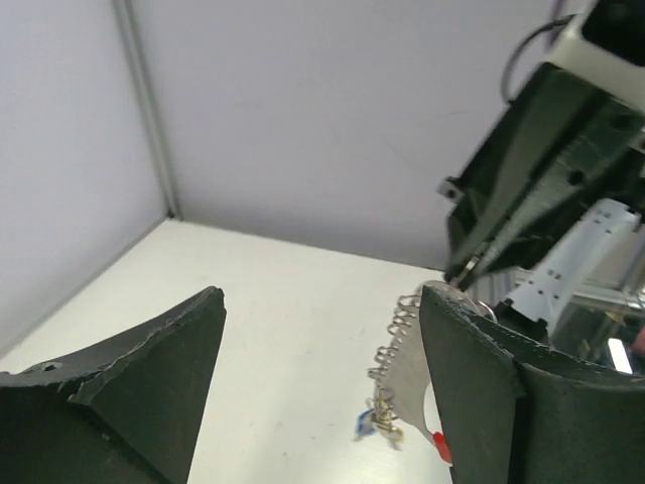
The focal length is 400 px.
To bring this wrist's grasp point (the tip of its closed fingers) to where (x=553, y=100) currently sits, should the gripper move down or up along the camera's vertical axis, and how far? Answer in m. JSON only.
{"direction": "up", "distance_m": 0.092}

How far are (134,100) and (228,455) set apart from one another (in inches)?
28.26

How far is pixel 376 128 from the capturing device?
71.6cm

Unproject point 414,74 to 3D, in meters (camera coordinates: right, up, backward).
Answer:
(0.150, 0.281, -0.642)

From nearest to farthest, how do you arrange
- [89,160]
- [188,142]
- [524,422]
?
1. [524,422]
2. [89,160]
3. [188,142]

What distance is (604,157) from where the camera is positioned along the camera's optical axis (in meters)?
0.19

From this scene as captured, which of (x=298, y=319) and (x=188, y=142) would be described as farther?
(x=188, y=142)

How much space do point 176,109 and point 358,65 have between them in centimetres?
41.3

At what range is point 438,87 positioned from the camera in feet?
2.10

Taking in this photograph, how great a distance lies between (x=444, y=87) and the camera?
639 mm

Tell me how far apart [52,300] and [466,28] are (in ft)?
2.77

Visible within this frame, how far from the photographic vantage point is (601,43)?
0.19 metres

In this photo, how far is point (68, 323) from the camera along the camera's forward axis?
685 millimetres

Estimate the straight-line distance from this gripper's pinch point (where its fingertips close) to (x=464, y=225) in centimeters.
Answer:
12.5

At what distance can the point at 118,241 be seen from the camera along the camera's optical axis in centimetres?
86.4

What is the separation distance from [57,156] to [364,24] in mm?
572

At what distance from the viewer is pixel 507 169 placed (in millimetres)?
198

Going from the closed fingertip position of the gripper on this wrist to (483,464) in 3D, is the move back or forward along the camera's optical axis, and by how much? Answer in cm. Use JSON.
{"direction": "back", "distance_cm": 6.1}

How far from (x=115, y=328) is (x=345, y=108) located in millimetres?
557

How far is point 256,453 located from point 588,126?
497 millimetres

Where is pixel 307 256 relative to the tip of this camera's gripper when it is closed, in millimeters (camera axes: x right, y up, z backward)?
(-32, -4, -683)

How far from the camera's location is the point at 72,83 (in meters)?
0.69

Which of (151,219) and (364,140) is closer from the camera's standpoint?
(364,140)

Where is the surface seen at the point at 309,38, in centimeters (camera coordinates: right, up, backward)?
(-2.2, 35.1, -66.5)

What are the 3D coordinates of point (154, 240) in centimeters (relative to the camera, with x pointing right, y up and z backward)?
(-37.8, 1.2, -88.4)

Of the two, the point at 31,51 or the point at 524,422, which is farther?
the point at 31,51

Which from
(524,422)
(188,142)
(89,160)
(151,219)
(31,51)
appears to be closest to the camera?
(524,422)
